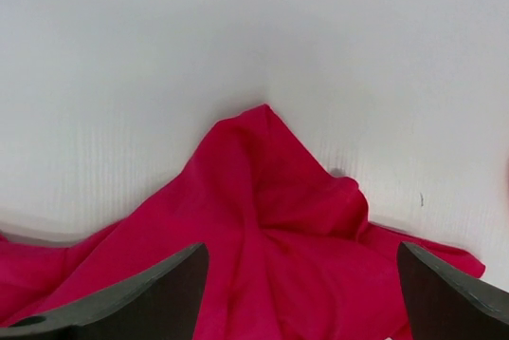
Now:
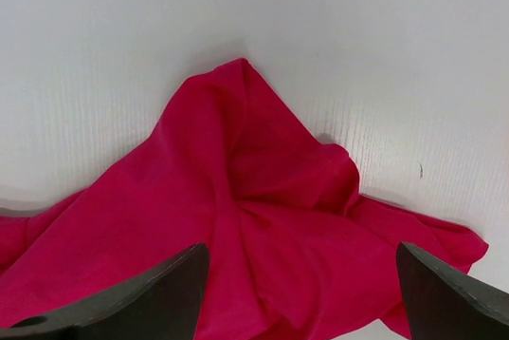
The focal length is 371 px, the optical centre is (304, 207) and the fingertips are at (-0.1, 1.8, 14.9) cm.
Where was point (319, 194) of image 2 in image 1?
[334, 221]
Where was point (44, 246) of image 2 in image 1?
[83, 273]
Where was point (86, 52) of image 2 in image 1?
[129, 100]
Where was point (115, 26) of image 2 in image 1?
[155, 78]
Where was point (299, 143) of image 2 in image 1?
[315, 177]
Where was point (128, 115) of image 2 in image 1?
[162, 154]
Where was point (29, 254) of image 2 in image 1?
[70, 280]
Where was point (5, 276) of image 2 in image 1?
[46, 303]
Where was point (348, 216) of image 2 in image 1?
[360, 241]
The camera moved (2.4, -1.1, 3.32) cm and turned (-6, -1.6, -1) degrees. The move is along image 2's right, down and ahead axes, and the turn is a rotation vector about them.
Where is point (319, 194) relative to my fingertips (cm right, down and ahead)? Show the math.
Match in image 1: (334, 221)
Lens distortion: small
With the camera's turn undone = (334, 221) rotated by (6, 1.6, 1) degrees = (345, 183)
Parallax in x = 345 - 319 = 26 px
Pixels from centre = 345 - 304 = 41 px
Depth = (focal length * move right - pixels from centre * move ahead) / parallax = (371 * 2.4 - 41 * 3.32) / 26 = (890.4 - 136.12) / 26 = 754.28 / 26 = 29.0 cm
Right of the camera = (x - centre x) * depth / focal length = (319 - 304) * 29.0 / 371 = 1.2 cm
Down from the camera = (y - centre y) * depth / focal length = (194 - 207) * 29.0 / 371 = -1.0 cm
Offset = (right, down, depth) - fingertips = (1.2, -1.0, 29.0) - (-0.1, 1.8, 14.9) = (1.3, -2.8, 14.1) cm
Would the fingertips close on that exact spot? no
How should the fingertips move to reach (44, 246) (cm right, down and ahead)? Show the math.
Match in image 1: (83, 273)
Lens distortion: small
With the camera's turn undone = (83, 273) rotated by (6, 1.6, 1) degrees = (99, 229)
Parallax in x = 99 - 44 = 55 px
Pixels from centre = 99 - 304 = -205 px
Depth = (focal length * move right - pixels from centre * move ahead) / parallax = (371 * 2.4 - (-205) * 3.32) / 55 = (890.4 - (-680.6)) / 55 = 1571 / 55 = 28.6 cm
Right of the camera ≈ -20.4 cm
Down from the camera ≈ 3.0 cm
Offset = (right, down, depth) - fingertips = (-20.4, 3.0, 28.6) - (-0.1, 1.8, 14.9) = (-20.3, 1.2, 13.7) cm
Would the fingertips close on that exact spot? no
